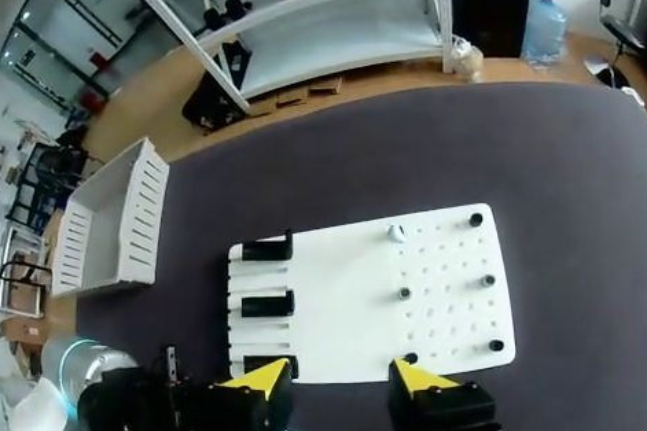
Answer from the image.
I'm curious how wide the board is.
0.159 m
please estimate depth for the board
0.275 m
